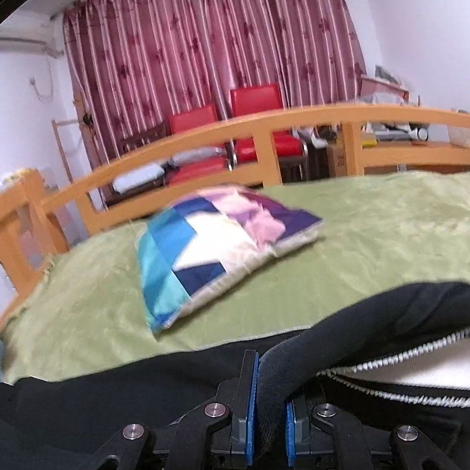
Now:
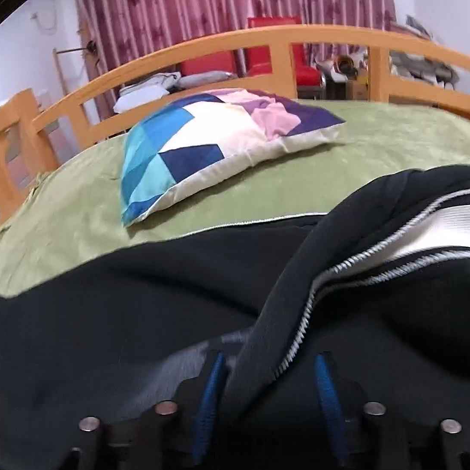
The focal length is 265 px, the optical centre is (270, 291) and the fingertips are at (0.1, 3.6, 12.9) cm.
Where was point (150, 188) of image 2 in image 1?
[170, 302]
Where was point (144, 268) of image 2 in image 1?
[182, 373]
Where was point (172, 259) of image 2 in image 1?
[204, 367]
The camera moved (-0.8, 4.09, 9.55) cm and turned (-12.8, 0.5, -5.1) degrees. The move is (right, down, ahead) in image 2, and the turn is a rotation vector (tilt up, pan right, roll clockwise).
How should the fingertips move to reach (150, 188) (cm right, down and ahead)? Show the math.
Match in image 1: (170, 302)
Lens distortion: too large to triangulate
Depth by eye ≈ 27.6 cm
Right of the camera ≈ -14.3 cm
Down from the camera ≈ -12.2 cm
Offset = (right, down, depth) − fingertips = (-14.3, -12.2, 27.6) − (0.1, 3.6, 12.9) = (-14.4, -15.8, 14.7) cm
Between the fingers? no
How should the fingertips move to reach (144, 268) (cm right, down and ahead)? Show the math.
Match in image 1: (182, 373)
Lens distortion: too large to triangulate
Depth by eye ≈ 20.9 cm
Right of the camera ≈ -10.8 cm
Down from the camera ≈ -2.0 cm
Offset = (right, down, depth) − fingertips = (-10.8, -2.0, 20.9) − (0.1, 3.6, 12.9) = (-10.9, -5.6, 8.0) cm
Between the fingers? no
